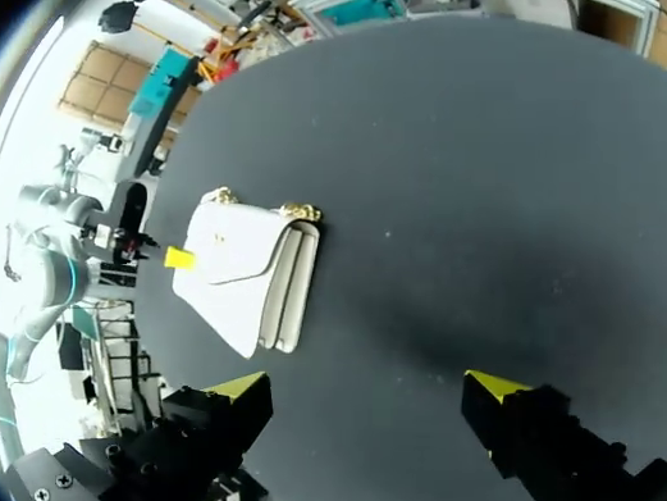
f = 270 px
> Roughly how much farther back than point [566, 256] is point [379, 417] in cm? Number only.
5.5
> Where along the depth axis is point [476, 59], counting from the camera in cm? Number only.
21.0
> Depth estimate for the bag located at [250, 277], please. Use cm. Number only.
23.6
